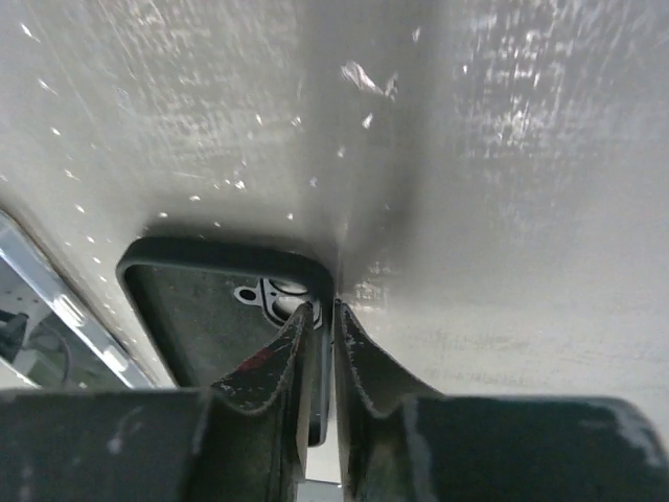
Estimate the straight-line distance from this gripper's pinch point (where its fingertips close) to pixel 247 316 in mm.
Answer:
35

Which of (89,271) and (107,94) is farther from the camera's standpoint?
(89,271)

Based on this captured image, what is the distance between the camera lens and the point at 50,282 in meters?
0.162

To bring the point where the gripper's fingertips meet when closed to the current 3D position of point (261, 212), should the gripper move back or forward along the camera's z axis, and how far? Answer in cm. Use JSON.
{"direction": "back", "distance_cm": 2.0}

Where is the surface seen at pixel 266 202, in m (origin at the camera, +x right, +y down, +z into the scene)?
(-0.021, -0.016, 0.126)

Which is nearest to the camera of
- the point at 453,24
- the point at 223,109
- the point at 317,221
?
the point at 453,24

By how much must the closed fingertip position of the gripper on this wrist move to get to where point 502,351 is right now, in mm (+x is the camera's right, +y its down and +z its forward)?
(71, 19, 14)

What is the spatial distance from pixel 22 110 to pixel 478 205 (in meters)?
0.132

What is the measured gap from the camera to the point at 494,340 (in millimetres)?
159

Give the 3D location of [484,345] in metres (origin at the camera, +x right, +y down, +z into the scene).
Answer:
(0.060, 0.036, 0.162)

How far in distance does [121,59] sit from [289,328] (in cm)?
8.1

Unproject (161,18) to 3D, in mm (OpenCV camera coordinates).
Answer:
(-39, -53, 91)

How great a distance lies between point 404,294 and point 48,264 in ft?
0.459

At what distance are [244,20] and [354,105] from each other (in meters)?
0.031

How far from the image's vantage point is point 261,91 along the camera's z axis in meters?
0.100

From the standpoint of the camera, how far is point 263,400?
6.8 cm

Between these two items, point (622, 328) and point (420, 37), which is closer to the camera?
point (420, 37)

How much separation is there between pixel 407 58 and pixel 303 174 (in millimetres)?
42

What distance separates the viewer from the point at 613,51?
8.3 centimetres

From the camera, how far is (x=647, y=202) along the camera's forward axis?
0.106 m

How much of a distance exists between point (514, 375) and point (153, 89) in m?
0.171

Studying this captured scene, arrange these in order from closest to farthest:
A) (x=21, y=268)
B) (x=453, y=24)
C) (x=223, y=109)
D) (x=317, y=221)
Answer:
(x=453, y=24), (x=223, y=109), (x=317, y=221), (x=21, y=268)

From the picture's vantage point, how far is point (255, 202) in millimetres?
126

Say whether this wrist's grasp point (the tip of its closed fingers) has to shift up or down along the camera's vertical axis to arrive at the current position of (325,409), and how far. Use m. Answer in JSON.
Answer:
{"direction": "down", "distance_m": 0.057}

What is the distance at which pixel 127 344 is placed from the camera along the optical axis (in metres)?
0.205

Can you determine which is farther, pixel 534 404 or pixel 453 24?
pixel 453 24

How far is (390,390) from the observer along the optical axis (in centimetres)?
7.5
